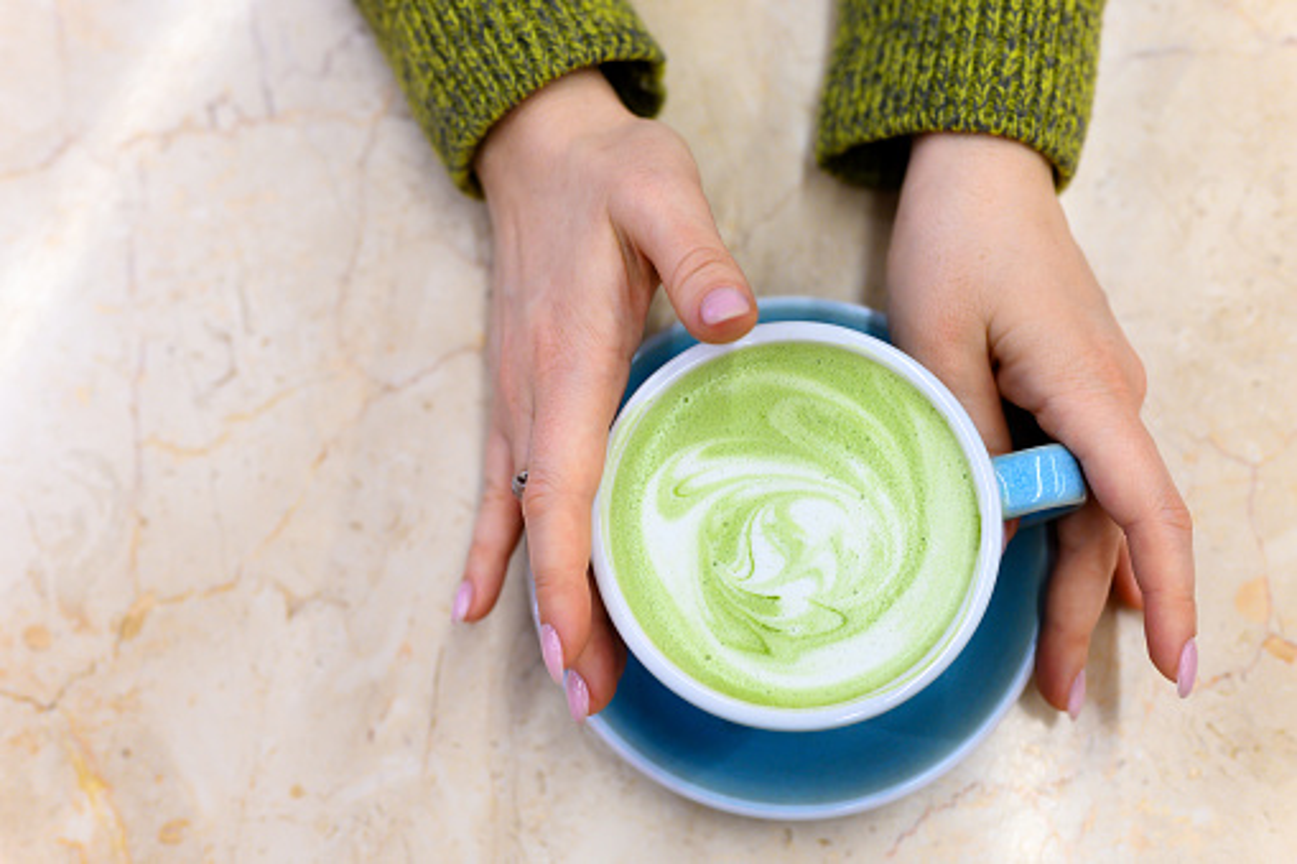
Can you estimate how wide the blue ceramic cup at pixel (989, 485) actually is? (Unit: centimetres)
About 10.3cm.
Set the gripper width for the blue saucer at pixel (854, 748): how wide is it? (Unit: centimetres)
About 14.4cm.
